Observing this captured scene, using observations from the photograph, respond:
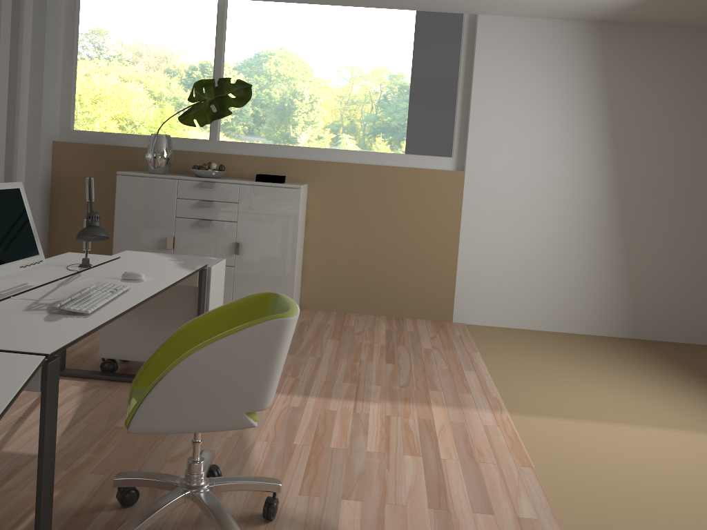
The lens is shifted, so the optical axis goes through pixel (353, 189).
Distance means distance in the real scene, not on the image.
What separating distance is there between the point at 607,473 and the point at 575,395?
3.19 ft

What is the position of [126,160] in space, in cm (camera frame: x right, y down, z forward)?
(-199, -26, 532)

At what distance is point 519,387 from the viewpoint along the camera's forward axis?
3.79 meters

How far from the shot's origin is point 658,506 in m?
2.51

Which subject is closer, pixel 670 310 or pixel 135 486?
pixel 135 486

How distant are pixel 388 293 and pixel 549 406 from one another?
197cm

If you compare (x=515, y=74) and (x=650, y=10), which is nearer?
(x=650, y=10)

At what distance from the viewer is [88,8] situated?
5.39m

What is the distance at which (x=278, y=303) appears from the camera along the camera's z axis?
7.39ft

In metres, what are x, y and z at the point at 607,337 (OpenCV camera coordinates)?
(2.15, 1.25, 5.13)

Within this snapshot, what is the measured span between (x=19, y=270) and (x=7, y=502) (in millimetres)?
884

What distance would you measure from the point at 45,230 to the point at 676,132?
547 centimetres

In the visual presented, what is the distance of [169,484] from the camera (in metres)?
2.15

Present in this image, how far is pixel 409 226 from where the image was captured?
17.1ft

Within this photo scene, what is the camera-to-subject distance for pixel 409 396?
3.50m

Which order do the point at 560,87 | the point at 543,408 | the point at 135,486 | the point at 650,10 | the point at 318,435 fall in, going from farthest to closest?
1. the point at 560,87
2. the point at 650,10
3. the point at 543,408
4. the point at 318,435
5. the point at 135,486

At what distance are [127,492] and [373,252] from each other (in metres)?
3.23

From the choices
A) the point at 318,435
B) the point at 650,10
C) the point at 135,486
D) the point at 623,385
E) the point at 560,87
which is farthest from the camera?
the point at 560,87

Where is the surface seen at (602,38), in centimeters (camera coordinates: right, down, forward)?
(207, -126, 505)

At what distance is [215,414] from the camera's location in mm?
1976

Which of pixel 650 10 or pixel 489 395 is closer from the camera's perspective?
pixel 489 395

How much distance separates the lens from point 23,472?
242cm

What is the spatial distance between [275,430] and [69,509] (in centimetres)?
99
